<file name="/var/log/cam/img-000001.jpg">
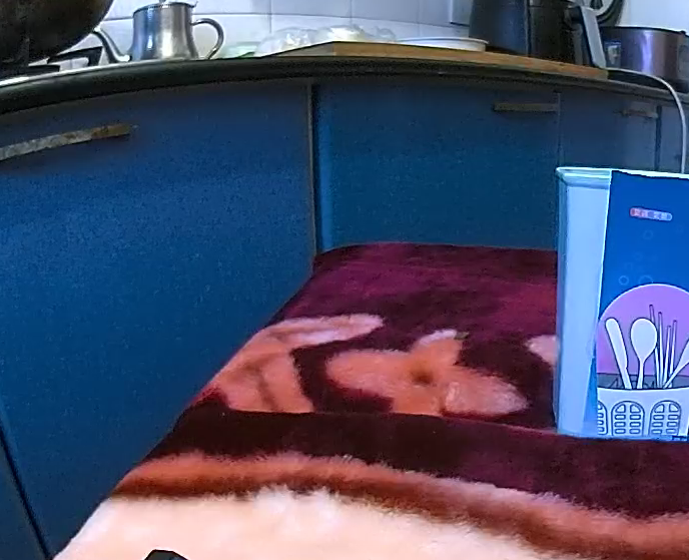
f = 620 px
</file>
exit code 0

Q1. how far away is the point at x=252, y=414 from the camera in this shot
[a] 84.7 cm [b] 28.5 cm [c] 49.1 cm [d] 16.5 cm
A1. b

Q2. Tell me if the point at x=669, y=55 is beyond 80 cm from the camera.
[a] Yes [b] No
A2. a

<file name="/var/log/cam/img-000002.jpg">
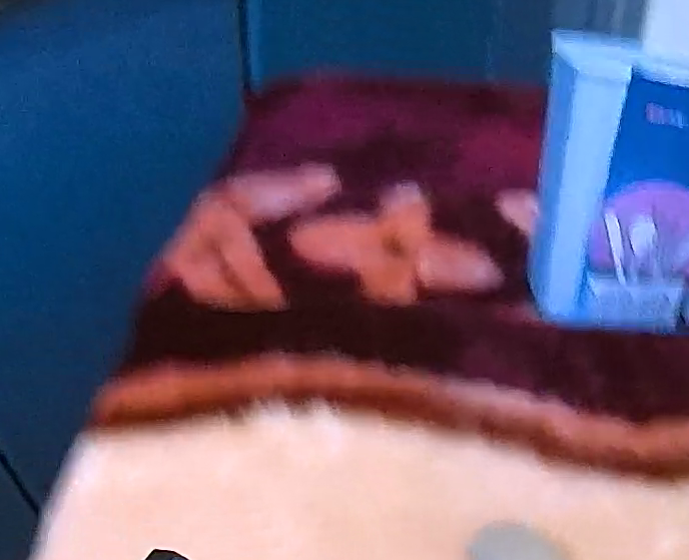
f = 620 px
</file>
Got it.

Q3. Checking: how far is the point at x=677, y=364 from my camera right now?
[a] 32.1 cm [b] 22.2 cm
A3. b

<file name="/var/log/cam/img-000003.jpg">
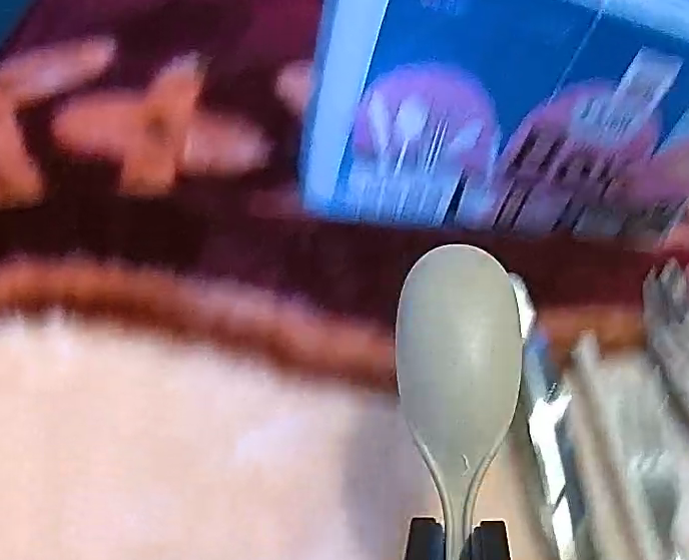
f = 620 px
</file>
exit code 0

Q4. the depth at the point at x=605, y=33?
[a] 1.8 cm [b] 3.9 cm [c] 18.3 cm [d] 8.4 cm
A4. c

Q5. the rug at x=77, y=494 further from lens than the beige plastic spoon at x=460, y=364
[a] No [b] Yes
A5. b

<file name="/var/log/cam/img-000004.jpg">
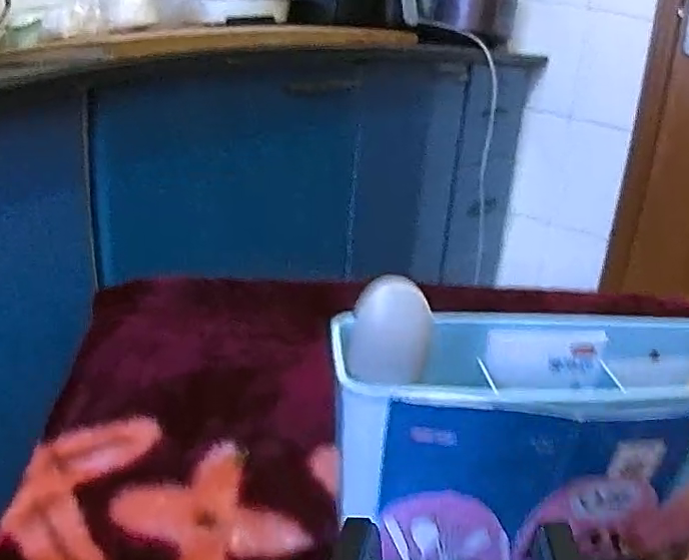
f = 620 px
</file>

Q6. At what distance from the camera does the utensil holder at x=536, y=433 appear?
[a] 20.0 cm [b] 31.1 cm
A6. a

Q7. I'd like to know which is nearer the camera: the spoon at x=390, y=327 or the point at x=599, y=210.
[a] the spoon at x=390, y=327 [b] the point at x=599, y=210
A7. a

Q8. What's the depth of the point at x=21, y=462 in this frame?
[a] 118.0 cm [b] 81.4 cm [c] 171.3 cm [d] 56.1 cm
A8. d

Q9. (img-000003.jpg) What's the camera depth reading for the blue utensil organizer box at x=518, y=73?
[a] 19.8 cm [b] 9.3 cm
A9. a

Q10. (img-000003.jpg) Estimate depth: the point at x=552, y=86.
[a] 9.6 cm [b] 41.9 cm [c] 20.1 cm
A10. c

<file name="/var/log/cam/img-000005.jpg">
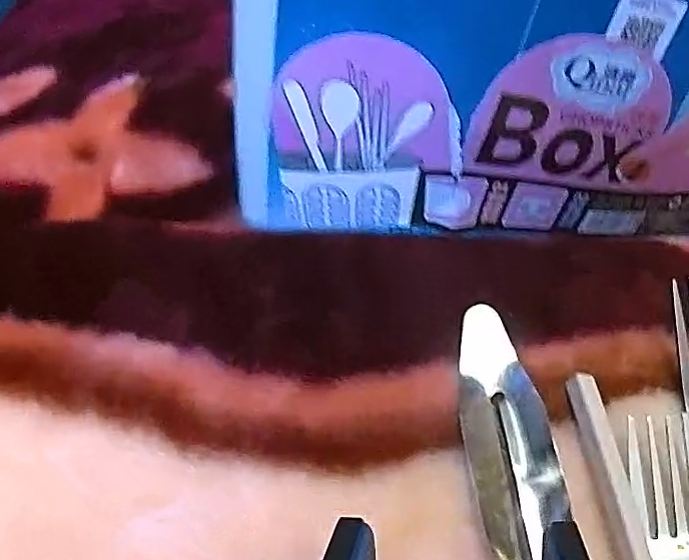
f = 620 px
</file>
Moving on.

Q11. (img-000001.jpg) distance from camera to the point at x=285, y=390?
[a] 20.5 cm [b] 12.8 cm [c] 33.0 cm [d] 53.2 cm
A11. c

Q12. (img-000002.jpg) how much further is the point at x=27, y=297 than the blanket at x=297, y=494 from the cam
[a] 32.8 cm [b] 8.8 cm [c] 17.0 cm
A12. a

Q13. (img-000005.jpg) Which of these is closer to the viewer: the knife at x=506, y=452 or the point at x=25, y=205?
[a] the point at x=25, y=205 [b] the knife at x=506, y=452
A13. b

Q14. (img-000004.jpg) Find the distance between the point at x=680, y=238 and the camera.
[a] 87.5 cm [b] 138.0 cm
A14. b

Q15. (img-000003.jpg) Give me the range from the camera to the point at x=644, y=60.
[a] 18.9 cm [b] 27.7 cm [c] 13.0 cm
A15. a

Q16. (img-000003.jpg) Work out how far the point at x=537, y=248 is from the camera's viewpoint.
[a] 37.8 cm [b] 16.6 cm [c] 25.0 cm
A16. c

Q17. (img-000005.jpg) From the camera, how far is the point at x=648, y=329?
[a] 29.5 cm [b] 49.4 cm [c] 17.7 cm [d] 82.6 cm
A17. c

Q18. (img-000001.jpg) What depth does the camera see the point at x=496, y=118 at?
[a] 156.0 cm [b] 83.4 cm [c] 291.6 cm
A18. b

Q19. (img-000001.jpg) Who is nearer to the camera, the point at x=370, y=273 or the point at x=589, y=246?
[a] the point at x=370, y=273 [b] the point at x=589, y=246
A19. b

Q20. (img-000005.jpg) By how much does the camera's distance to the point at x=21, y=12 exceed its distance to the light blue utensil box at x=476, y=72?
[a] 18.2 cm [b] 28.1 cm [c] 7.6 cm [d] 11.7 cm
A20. a

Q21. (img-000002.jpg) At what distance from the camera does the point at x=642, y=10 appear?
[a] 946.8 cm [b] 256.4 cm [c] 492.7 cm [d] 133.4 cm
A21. d

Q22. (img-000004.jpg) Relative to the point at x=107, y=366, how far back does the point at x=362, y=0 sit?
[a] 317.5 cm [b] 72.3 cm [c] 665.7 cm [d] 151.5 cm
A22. b

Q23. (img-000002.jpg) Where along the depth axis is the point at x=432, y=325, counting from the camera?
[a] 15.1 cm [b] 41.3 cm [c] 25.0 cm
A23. c

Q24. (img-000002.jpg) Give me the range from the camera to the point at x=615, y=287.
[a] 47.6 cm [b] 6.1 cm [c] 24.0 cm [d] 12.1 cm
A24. c

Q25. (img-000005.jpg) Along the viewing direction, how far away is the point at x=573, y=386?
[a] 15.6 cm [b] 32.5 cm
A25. a

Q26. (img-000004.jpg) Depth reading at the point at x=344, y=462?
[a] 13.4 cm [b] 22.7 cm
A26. b

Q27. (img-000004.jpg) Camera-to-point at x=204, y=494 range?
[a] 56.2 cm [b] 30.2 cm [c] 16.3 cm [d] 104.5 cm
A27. b

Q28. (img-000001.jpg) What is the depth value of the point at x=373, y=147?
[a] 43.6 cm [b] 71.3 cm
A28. b

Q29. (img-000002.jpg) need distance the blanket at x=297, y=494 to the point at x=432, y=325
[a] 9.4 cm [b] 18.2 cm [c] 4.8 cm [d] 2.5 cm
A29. a

